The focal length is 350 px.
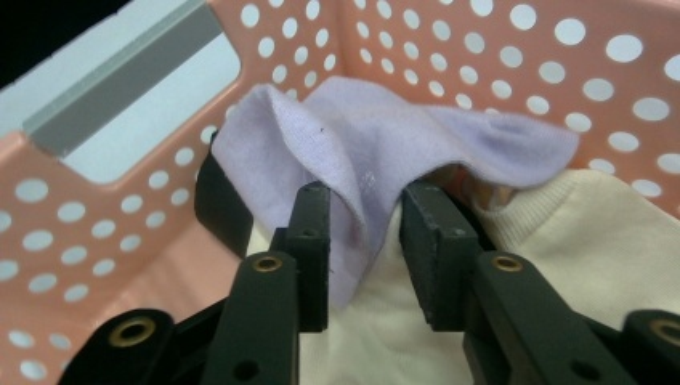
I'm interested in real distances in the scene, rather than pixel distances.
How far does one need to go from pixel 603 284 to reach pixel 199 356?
0.12 meters

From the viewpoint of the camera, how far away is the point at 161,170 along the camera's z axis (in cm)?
15.1

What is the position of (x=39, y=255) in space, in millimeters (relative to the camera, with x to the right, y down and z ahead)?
(-115, 25, 133)

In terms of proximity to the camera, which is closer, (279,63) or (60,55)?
(279,63)

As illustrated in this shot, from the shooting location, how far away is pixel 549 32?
0.360ft

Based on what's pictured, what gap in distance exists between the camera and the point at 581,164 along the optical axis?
118 mm

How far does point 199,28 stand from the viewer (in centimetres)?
13.3

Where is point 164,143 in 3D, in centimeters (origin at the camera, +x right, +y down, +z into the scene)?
(-7.4, -2.1, 14.7)

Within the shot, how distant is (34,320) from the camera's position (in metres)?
0.14

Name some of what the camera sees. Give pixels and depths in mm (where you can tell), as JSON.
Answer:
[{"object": "grey handle", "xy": [121, 85], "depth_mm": 125}, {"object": "lilac sock", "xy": [385, 137]}, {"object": "cream cloth", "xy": [610, 233], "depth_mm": 112}]

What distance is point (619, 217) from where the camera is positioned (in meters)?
0.11

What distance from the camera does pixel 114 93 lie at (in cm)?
12.5

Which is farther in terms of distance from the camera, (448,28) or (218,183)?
(218,183)

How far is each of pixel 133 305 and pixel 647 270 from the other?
205 millimetres

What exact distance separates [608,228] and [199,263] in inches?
6.55

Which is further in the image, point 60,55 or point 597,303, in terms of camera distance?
point 60,55

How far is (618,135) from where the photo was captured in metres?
0.12

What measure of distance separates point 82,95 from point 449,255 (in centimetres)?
12.8
